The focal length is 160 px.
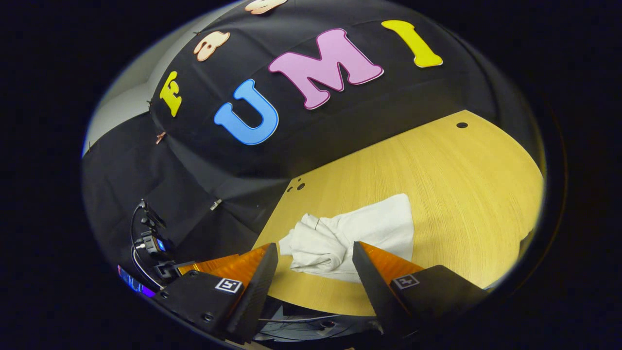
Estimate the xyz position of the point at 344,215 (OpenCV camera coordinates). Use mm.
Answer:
(95, 121, 440)

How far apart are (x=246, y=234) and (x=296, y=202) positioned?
54.4 centimetres

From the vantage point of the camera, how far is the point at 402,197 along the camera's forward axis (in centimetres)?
34.8

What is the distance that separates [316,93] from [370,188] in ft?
1.445

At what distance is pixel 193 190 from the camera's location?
2.838 ft

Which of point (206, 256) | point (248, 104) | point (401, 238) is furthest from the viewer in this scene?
point (206, 256)

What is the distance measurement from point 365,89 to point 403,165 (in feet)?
1.133

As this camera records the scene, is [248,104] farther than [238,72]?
Yes

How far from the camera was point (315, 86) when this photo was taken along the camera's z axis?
1.569 ft

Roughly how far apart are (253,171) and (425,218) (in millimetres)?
861

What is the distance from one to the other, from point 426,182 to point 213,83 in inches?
35.33

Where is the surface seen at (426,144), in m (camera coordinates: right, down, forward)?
(0.433, -0.149, 0.459)

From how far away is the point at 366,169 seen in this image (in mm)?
597

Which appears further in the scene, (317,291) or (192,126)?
(192,126)

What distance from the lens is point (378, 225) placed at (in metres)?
0.333

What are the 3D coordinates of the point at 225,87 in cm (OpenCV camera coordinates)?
(-37.0, -44.6, 47.6)

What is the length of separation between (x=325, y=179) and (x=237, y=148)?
0.492 meters

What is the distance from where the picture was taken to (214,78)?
430 millimetres

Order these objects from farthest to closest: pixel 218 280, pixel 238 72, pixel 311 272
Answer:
pixel 238 72 > pixel 311 272 > pixel 218 280

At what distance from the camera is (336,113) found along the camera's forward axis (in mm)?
573

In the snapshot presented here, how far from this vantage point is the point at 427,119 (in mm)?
506

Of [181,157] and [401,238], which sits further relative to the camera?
[181,157]

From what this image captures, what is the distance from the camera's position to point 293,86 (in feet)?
1.593
